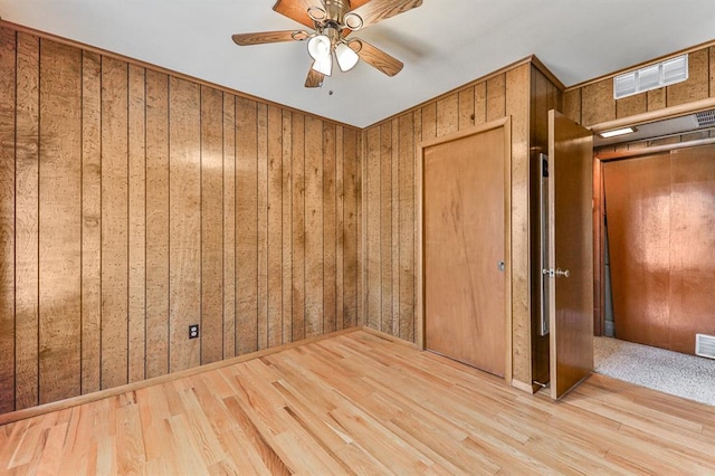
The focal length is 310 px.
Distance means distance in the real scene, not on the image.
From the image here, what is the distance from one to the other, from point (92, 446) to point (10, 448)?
1.41 ft

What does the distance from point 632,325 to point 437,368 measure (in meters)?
2.46

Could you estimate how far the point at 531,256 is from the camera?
2.30m

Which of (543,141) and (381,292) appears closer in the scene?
(543,141)

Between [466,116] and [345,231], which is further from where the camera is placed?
[345,231]

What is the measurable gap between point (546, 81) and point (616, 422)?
245 cm

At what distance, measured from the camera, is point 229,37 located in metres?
2.04

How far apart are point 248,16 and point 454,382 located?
2.88m

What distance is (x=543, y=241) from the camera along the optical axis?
7.66ft

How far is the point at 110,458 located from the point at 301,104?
2950 mm

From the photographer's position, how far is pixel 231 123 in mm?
2775

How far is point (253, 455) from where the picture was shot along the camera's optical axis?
1.65 metres

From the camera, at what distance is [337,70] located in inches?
95.0

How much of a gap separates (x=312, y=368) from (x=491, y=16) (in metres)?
2.84

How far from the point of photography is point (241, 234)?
284 cm

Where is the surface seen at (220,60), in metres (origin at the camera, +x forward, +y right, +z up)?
(2.30, -1.02, 1.31)

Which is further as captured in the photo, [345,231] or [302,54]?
[345,231]

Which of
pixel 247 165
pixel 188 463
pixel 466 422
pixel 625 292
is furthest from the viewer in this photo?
pixel 625 292

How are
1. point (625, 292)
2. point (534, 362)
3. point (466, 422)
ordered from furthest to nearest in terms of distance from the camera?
point (625, 292) → point (534, 362) → point (466, 422)

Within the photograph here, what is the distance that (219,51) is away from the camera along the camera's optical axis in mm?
2191

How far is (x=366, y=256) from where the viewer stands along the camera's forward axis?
12.3 ft

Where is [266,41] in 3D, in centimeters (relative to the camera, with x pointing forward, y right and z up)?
(165, -49, 105)

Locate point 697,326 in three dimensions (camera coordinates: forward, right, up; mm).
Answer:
(3025, 3323, -868)
